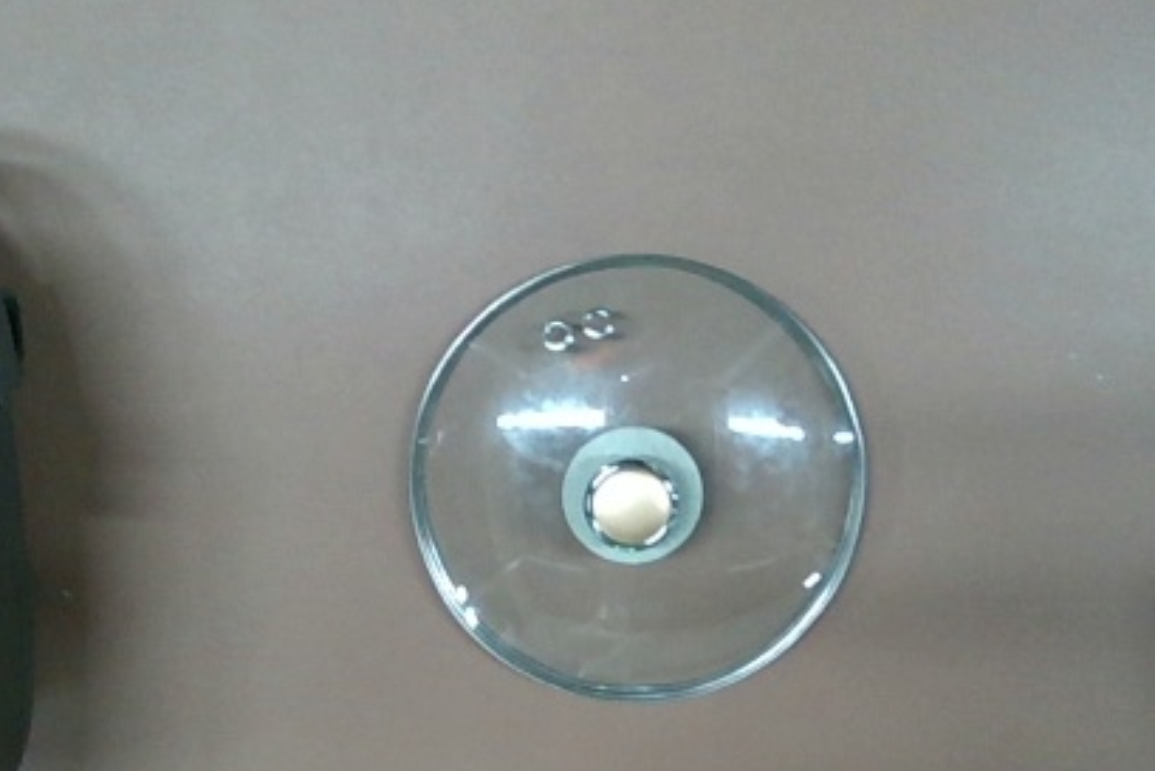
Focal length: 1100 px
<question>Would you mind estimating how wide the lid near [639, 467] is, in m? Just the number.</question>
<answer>0.241</answer>
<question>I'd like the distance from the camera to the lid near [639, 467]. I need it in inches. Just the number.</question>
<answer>20.7</answer>
